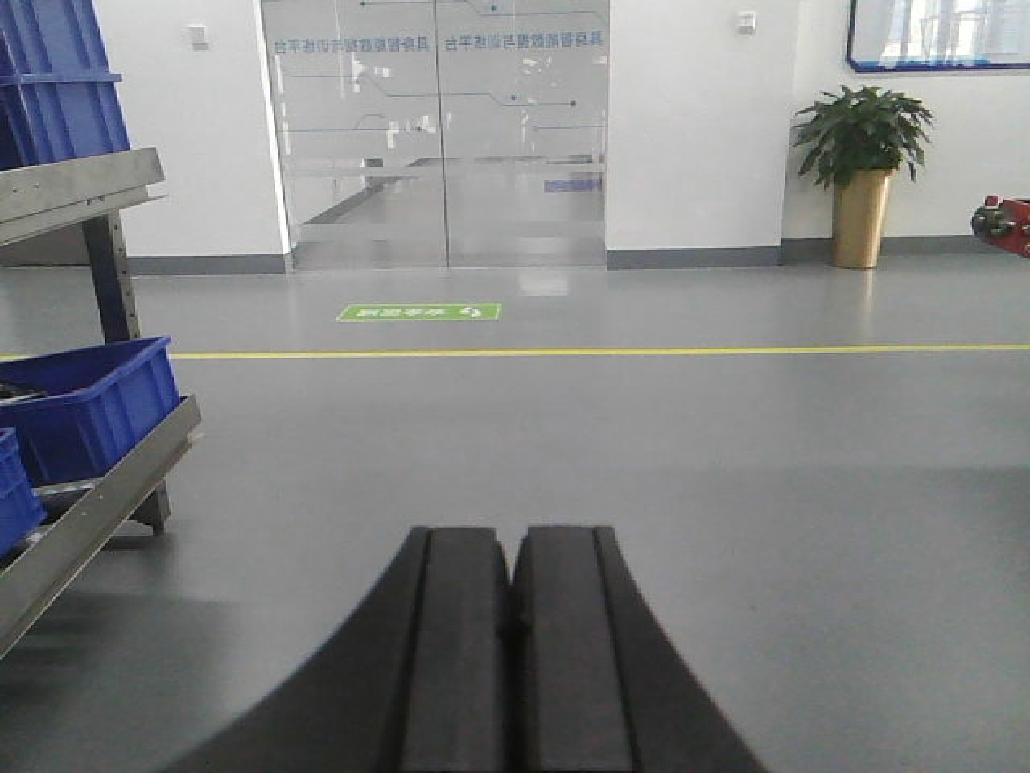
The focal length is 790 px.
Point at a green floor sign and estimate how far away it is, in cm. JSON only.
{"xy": [420, 311], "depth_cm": 356.8}
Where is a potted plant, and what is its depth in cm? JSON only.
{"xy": [861, 136], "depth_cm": 384.4}
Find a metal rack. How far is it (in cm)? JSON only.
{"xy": [97, 501], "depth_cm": 131.5}
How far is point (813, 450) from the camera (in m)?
2.192
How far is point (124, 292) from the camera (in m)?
1.747
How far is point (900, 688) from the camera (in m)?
1.363
